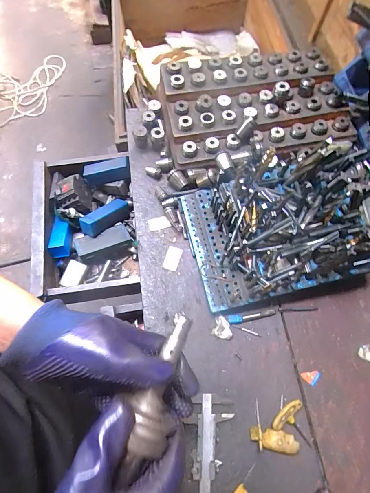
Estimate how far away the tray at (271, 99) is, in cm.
61.0
